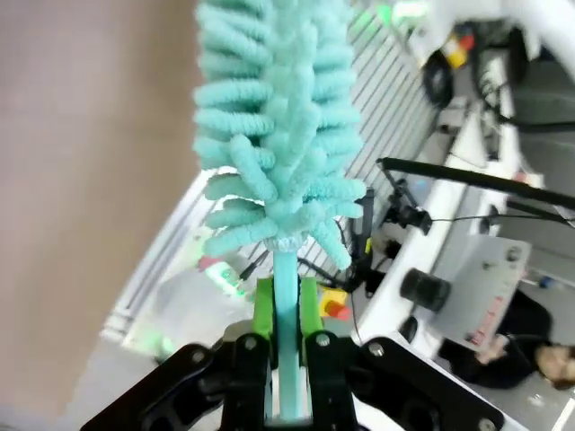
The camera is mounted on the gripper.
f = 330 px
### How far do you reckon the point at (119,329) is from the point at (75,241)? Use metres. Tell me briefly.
0.265m

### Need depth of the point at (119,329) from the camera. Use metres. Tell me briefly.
0.474m from the camera.

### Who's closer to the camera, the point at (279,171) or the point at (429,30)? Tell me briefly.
It looks like the point at (279,171) is nearer.

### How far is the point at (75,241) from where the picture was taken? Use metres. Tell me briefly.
Somewhere near 0.276m.

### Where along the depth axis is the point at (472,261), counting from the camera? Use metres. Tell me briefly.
Depth: 0.890m.

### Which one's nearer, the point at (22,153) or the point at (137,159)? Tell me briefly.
The point at (22,153), it seems.

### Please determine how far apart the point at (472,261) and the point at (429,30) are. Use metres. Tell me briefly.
About 0.675m, straight-line.

